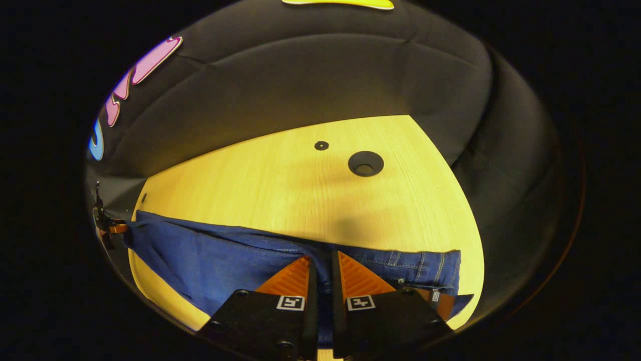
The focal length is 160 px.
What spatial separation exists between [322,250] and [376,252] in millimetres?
58

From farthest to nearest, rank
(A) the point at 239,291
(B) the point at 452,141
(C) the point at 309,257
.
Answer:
1. (B) the point at 452,141
2. (C) the point at 309,257
3. (A) the point at 239,291

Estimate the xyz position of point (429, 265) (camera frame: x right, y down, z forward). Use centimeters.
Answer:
(11.3, 9.6, 11.7)

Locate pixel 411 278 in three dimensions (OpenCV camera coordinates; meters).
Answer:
(0.091, 0.107, 0.116)

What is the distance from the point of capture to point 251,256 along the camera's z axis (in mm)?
159

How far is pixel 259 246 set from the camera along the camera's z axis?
6.62 inches

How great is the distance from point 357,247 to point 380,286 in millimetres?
78

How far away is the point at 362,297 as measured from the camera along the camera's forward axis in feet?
0.223

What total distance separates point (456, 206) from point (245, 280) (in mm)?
284

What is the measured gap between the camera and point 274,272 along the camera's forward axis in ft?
0.474

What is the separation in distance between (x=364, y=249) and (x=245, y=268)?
0.463 feet

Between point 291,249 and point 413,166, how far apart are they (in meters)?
0.204

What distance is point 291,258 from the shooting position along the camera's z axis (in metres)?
0.152

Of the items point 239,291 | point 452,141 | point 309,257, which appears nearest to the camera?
point 239,291

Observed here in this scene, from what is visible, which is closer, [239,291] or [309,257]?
[239,291]

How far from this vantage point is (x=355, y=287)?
8.4 centimetres

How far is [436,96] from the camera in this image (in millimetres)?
207

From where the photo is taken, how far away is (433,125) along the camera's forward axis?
0.279 m

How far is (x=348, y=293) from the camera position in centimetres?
7.9

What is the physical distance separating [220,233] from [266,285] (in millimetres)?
156

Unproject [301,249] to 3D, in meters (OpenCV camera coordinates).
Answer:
(-0.021, 0.076, 0.153)

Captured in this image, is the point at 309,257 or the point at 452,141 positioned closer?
the point at 309,257
